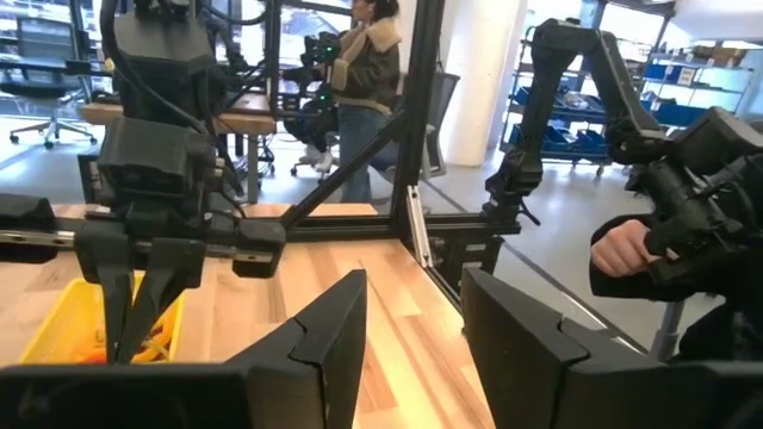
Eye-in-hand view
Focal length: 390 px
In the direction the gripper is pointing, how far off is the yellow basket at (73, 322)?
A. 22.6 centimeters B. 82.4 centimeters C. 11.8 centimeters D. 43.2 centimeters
A.
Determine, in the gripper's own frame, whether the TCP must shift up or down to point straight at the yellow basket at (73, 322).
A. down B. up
A.
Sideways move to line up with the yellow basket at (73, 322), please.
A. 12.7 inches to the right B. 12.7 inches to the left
B.
